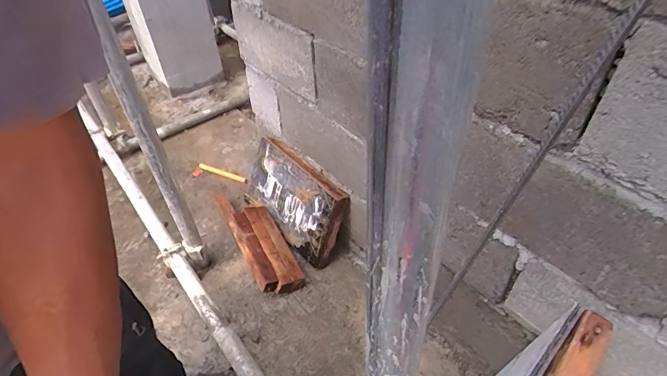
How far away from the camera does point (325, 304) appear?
115.7cm

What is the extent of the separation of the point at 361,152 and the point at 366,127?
89 millimetres

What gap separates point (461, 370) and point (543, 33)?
81.1cm

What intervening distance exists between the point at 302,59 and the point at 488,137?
1.784 ft

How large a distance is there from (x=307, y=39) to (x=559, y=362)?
0.805 metres

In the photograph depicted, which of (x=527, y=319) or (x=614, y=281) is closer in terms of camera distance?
(x=614, y=281)

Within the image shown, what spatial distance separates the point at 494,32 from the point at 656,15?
211mm

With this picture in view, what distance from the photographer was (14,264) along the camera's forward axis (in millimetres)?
250

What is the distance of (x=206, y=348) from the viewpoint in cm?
108.3

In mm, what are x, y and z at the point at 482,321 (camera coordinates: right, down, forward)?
(336, 302, 900)

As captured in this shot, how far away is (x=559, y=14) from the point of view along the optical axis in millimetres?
471

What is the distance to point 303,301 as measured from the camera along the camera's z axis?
1167 mm

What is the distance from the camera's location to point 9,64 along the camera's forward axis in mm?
208

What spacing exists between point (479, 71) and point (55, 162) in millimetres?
567

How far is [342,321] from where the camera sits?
111.7 cm

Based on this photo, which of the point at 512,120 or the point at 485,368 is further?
the point at 485,368

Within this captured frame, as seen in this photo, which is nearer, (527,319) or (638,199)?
(638,199)

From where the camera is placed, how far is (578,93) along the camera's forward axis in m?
0.361

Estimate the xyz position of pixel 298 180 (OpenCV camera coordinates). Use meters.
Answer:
(-0.108, -0.023, 1.224)

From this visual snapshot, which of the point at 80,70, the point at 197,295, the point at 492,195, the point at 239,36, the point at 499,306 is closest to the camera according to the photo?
the point at 80,70

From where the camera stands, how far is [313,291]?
1.193 m

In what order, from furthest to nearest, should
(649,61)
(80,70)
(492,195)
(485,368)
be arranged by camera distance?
(485,368) > (492,195) > (649,61) > (80,70)

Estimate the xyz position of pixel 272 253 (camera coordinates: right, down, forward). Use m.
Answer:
(-0.185, 0.200, 1.218)
